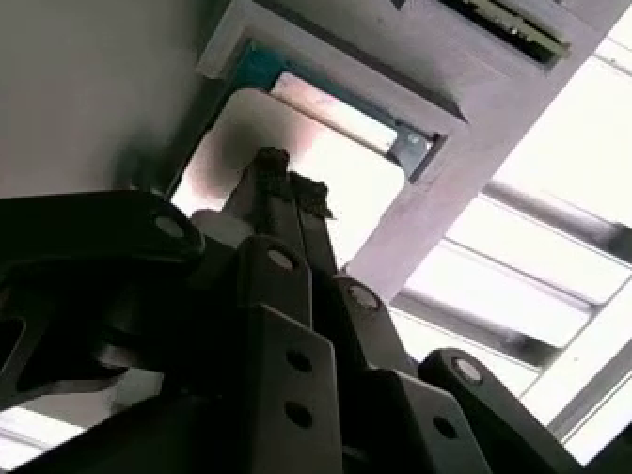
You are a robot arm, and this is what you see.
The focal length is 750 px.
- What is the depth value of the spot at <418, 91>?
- 0.162 m
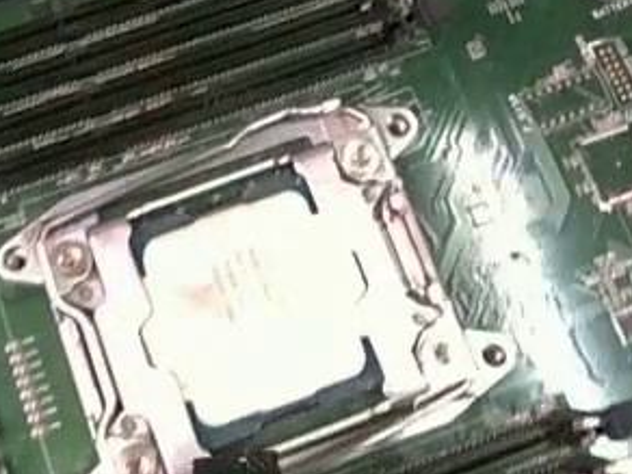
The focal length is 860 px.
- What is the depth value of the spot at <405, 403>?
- 0.194 m
